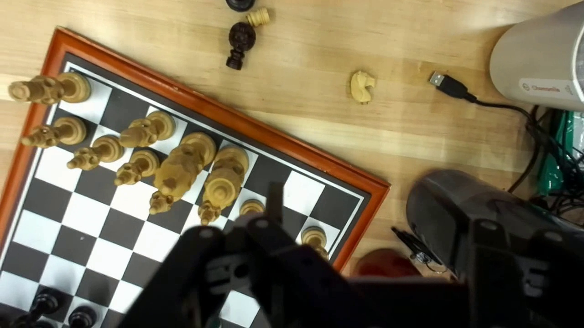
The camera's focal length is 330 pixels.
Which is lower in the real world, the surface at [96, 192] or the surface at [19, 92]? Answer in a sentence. The surface at [96, 192] is lower.
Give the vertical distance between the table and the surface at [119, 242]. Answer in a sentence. Its height is 0.020 meters.
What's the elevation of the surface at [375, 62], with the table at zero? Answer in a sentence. Its height is 0.000 meters.
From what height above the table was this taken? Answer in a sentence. The camera is at 0.366 meters.
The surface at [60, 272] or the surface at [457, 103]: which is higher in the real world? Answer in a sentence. It's the surface at [60, 272].
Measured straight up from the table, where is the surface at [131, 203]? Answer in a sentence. Its height is 0.019 meters.
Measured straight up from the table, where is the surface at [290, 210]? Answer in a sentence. It's 0.019 meters up.
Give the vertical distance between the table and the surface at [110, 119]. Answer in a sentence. It's 0.019 meters up.
